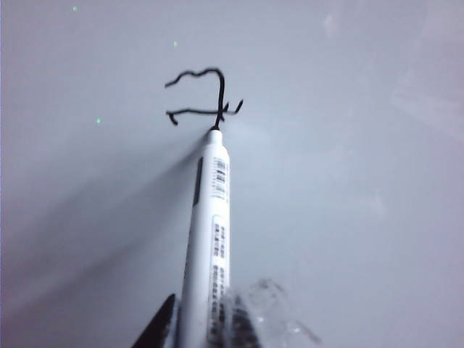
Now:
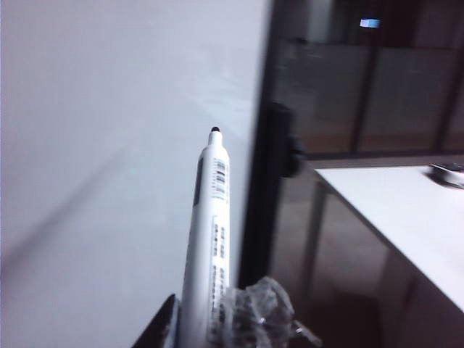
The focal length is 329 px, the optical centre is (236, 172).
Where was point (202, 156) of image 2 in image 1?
moved
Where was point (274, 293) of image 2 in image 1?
moved
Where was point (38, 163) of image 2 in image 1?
out of view
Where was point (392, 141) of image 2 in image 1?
out of view
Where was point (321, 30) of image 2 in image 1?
out of view
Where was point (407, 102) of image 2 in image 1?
out of view
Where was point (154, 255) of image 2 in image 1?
out of view
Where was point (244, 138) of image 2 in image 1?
out of view
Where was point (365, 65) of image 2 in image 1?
out of view
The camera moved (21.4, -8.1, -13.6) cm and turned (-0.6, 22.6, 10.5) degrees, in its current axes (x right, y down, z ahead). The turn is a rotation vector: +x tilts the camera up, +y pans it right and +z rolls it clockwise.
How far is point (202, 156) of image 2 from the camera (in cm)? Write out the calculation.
In image 1: it moved, so can't triangulate
Depth ≈ 14.8 cm
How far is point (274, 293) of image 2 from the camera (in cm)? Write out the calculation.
In image 1: it moved, so can't triangulate
Depth ≈ 9.3 cm
